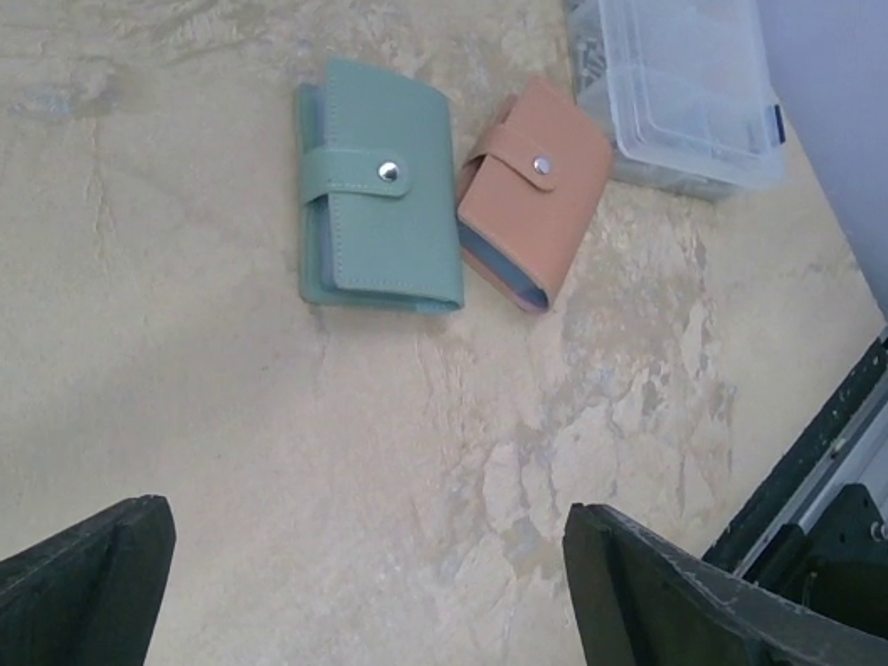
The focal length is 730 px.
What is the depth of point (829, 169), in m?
0.59
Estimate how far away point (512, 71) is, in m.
0.41
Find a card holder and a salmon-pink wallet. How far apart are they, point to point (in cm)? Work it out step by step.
Card holder: pixel (370, 116), depth: about 32.0 cm
Salmon-pink wallet: pixel (533, 174), depth: about 36.1 cm
Difference across the image: about 8.0 cm
Depth difference = 36.1 - 32.0 = 4.1 cm
Distance = sqrt(difference across the image^2 + depth difference^2) = sqrt(8.0^2 + 4.1^2) = 9.0 cm
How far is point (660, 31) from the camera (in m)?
0.41
